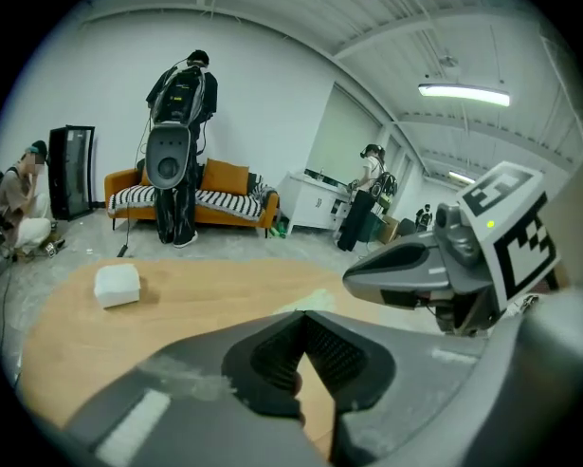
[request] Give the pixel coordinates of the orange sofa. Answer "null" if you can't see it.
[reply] (221, 195)
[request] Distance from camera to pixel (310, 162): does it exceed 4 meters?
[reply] no
